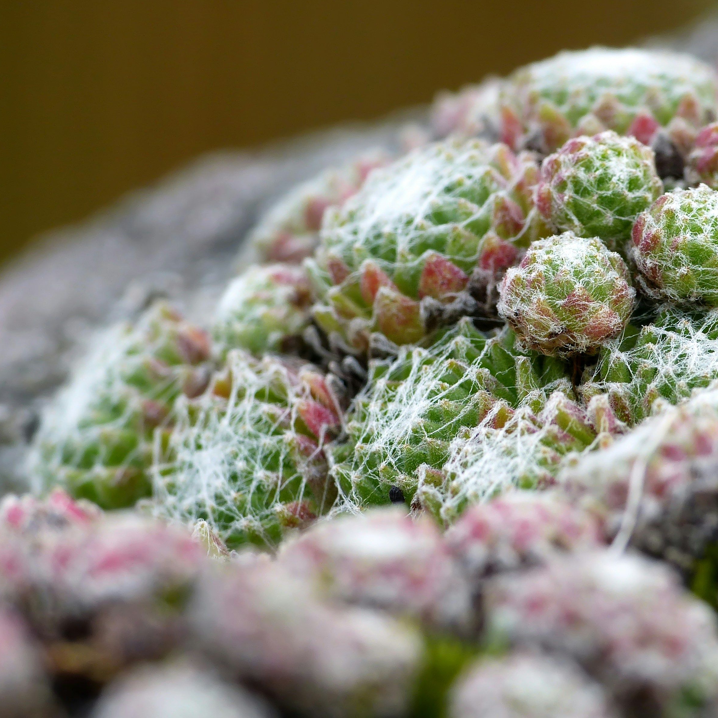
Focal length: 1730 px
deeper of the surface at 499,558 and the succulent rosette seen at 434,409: succulent rosette seen at 434,409
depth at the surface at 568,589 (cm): 12.9
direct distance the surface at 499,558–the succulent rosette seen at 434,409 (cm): 3.1
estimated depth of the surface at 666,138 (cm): 18.3
